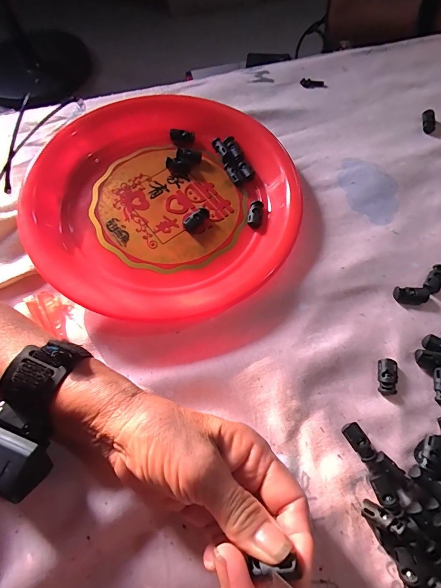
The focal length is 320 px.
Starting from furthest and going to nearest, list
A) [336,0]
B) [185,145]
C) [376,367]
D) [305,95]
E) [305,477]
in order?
[336,0], [305,95], [185,145], [376,367], [305,477]

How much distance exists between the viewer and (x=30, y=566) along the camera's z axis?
20.7 centimetres

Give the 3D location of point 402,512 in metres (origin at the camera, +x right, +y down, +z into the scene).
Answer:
(0.125, 0.151, 0.220)

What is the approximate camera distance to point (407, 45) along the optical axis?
0.429m

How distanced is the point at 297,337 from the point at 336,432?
78 mm

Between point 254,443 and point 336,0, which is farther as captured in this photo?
point 336,0

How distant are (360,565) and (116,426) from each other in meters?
0.190

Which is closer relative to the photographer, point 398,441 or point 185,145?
point 398,441

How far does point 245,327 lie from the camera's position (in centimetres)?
27.9

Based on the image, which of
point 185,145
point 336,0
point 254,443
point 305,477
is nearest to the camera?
point 254,443

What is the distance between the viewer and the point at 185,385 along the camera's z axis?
0.259 metres

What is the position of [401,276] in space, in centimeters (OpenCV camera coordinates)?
(16.8, -1.6, 29.7)

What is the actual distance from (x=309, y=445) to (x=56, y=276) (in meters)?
0.245

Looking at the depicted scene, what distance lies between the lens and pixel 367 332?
0.277 meters

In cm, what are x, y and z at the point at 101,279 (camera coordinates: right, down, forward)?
(-10.5, -1.3, 28.0)

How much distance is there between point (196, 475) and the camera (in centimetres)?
16.9

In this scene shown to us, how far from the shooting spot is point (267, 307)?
0.281m

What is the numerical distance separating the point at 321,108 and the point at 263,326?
11.33 inches

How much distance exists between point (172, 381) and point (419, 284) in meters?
0.239

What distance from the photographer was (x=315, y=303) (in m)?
0.284

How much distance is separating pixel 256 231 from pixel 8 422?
0.252m

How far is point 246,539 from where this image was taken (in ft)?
0.545
